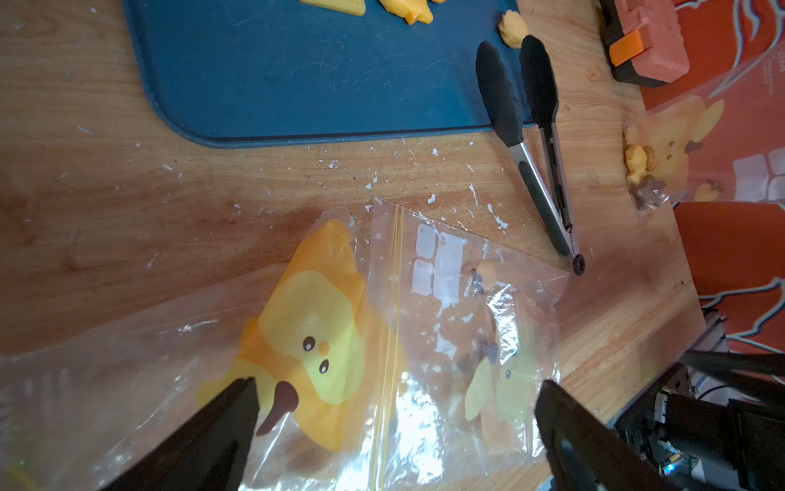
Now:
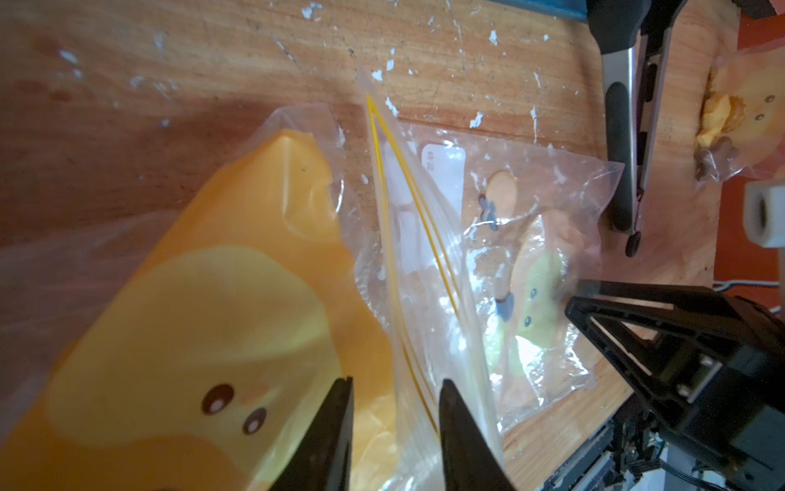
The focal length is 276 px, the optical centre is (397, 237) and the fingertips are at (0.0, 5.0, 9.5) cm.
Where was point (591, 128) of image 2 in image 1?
[519, 189]
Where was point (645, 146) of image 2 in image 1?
[563, 194]
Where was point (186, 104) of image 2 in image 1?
[279, 217]
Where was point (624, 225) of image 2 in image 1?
[565, 251]
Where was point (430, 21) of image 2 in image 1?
[395, 153]
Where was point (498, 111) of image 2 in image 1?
[445, 191]
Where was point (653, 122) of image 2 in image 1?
[563, 179]
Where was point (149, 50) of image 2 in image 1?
[265, 196]
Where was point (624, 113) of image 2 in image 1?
[533, 178]
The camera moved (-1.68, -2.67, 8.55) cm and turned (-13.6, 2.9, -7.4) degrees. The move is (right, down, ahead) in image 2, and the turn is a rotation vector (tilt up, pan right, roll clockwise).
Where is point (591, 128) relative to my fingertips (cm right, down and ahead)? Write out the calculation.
Same point in image 1: (519, 189)
Lens distortion: small
Without the rotation = (519, 189) rotated by (13.6, -2.9, 7.4) degrees = (520, 136)
Shift in x = 520 - 591 = -71 px
Pixels from centre = 520 - 397 = 123 px
Depth = (focal length × move right - pixels from centre × move ahead) / shift = (276 × (-1.68) - 123 × 8.55) / (-71) = (-463.68 - 1051.65) / (-71) = -1515.33 / (-71) = 21.3 cm
Right of the camera ≈ 15.1 cm
Down from the camera ≈ -7.9 cm
Offset = (right, down, depth) - fingertips = (15.1, -7.9, 21.3) - (0.0, 5.0, 9.5) = (15.1, -12.9, 11.8) cm
Between the fingers? no
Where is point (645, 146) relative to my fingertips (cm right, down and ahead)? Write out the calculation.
Same point in image 1: (563, 194)
Lens distortion: small
Without the rotation = (563, 194) rotated by (13.6, -2.9, 7.4) degrees = (562, 148)
Shift in x = 562 - 645 = -83 px
Pixels from centre = 562 - 397 = 165 px
Depth = (focal length × move right - pixels from centre × move ahead) / shift = (276 × (-1.68) - 165 × 8.55) / (-83) = (-463.68 - 1410.75) / (-83) = -1874.43 / (-83) = 22.6 cm
Right of the camera ≈ 20.4 cm
Down from the camera ≈ -7.0 cm
Offset = (right, down, depth) - fingertips = (20.4, -7.0, 22.6) - (0.0, 5.0, 9.5) = (20.4, -12.0, 13.1) cm
Between the fingers? no
